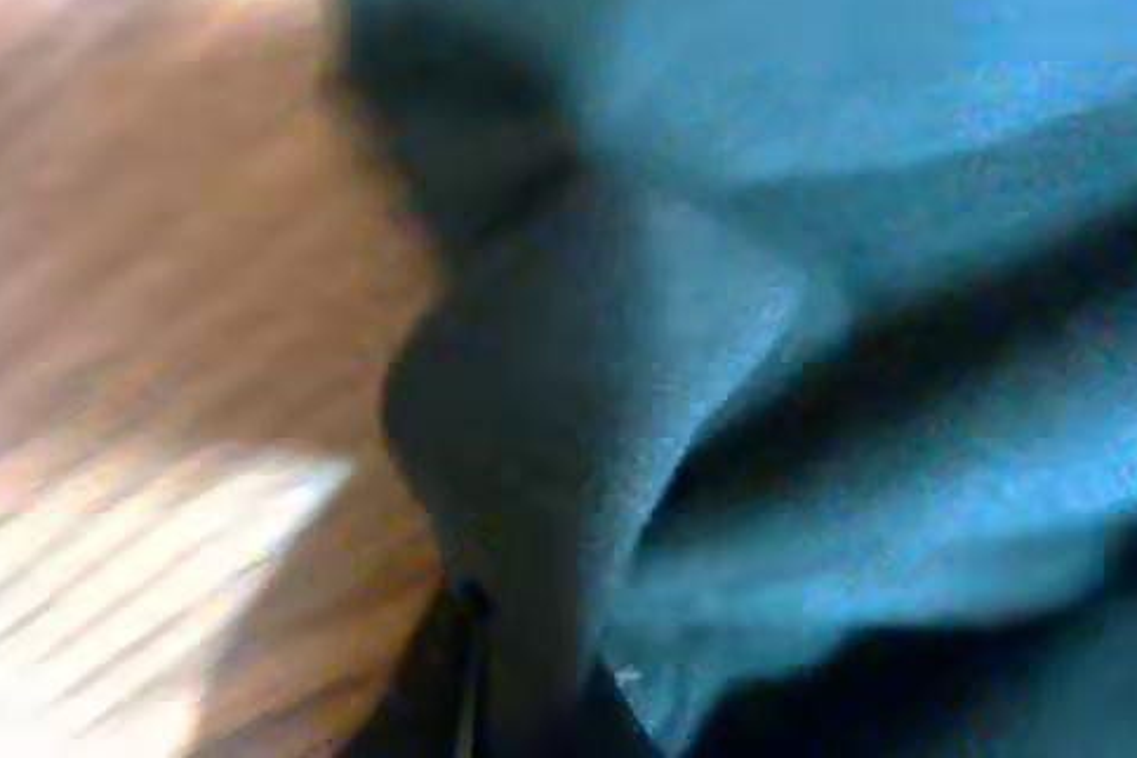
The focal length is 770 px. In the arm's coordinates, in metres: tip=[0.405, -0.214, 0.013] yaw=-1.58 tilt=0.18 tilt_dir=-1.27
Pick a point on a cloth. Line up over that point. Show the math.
Cloth: pixel (526, 497)
Going straight down, the gripper lands at: (476, 518)
Offset right in the picture ≈ 0.005 m
Offset up in the picture ≈ 0.013 m
Picture right, in the arm's axes = (cos(yaw), sin(yaw)) = (cos(-1.58), sin(-1.58)) = (-0.009, -1.000)
Picture up, in the arm's axes = (-sin(yaw), cos(yaw)) = (1.000, -0.009)
Move = offset right · picture right + offset up · picture up = 0.005 · (-0.009, -1.000) + 0.013 · (1.000, -0.009) = (0.013, -0.005) m
Target = tip + move = (0.405, -0.214) + (0.013, -0.005) = (0.418, -0.219) m
Distance to move = √(0.013² + (-0.005)²) = 0.014 m
Already lined up (within 0.02 m)? 0.014 < 0.02, so yes
